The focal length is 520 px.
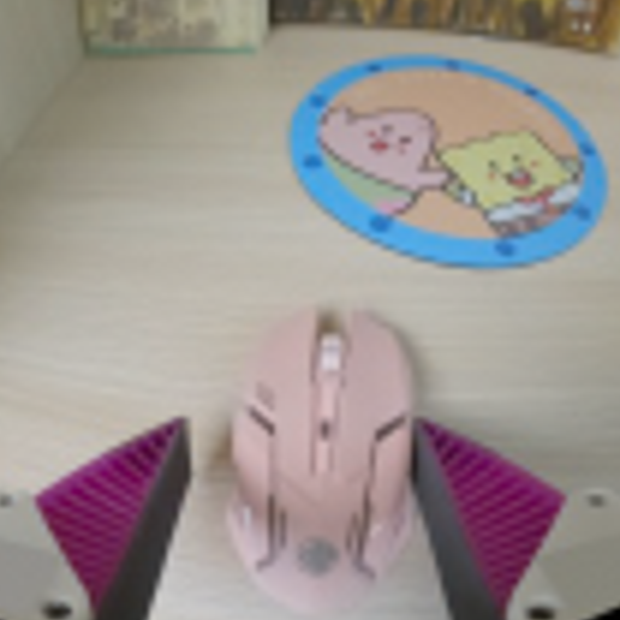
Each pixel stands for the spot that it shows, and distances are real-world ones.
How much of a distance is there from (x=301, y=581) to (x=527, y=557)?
9.3cm

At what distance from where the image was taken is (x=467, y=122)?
33.1 cm

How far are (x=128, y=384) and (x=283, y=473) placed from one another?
0.098 m

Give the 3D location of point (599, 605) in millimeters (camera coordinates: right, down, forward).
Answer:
(49, 53, 67)

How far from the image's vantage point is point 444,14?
39.1 centimetres

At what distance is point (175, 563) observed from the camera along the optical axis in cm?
18.3

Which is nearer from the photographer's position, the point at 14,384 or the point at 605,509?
the point at 605,509

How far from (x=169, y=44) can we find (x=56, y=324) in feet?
0.900

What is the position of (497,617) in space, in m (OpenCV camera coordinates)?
(0.032, 0.054, 0.073)

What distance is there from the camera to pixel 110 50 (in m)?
0.398

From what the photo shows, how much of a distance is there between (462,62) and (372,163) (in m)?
0.157

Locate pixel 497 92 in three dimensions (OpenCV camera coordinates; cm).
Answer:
(14.5, -16.0, 35.3)

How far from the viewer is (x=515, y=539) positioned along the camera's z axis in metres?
0.095

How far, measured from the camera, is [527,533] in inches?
3.78

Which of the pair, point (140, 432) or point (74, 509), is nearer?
point (74, 509)

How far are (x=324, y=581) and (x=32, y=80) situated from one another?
389 mm

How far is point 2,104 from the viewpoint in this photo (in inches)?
12.14

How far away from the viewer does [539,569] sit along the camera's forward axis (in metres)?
0.082

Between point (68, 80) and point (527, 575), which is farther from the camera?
point (68, 80)

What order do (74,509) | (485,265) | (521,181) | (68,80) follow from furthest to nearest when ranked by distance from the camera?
(68,80) → (521,181) → (485,265) → (74,509)

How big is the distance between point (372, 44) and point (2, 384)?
37.6cm

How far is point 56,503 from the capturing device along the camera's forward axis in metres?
0.103

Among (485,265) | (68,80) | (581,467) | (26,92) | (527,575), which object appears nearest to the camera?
(527,575)
